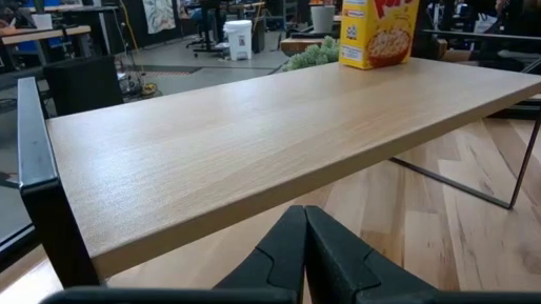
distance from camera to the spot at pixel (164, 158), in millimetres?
Its depth is about 196mm.
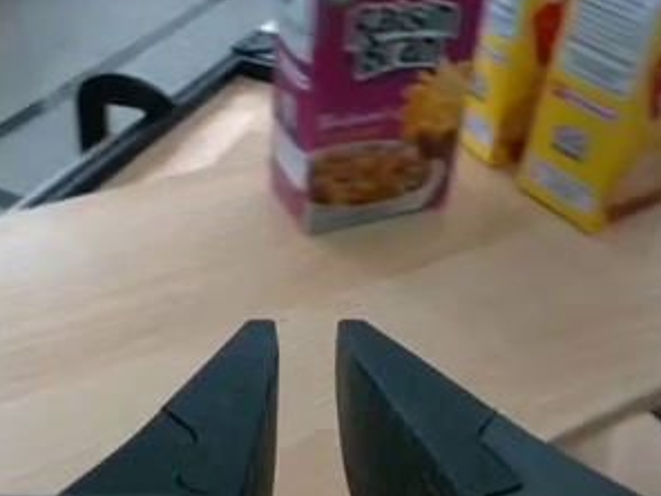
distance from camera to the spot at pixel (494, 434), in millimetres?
Its depth is about 72mm.
